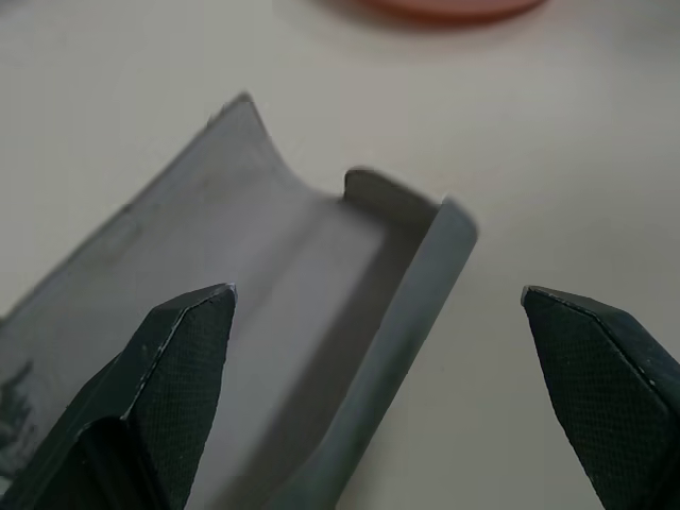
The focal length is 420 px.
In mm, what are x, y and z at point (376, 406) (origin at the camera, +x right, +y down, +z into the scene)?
(10, 46, 128)

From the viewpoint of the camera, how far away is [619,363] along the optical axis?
6.6 centimetres

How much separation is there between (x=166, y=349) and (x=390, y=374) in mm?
81

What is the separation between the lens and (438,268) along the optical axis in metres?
0.146

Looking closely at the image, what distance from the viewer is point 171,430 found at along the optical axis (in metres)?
0.066

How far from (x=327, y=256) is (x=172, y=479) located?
11.6 centimetres

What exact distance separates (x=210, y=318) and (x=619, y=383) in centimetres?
7.5

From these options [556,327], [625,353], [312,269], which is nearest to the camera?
[625,353]

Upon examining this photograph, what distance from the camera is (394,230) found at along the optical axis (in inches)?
6.97

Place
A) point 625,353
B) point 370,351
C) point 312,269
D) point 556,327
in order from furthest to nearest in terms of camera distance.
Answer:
point 312,269 → point 370,351 → point 556,327 → point 625,353

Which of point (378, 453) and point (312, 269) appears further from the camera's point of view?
point (312, 269)

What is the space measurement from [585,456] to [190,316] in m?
0.077

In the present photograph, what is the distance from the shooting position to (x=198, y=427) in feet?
0.251

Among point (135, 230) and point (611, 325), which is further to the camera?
point (135, 230)

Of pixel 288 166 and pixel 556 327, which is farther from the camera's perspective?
pixel 288 166

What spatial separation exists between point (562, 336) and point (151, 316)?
0.080 m

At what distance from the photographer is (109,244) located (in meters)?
0.143

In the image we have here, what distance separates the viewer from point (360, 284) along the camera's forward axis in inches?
6.53

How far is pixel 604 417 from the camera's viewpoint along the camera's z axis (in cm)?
7.1

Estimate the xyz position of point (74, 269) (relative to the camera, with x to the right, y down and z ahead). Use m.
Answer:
(-0.090, 0.004, 0.137)

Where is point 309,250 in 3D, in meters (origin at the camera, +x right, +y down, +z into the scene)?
(-0.015, -0.003, 0.175)

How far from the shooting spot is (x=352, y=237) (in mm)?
178

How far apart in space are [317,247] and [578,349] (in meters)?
0.114
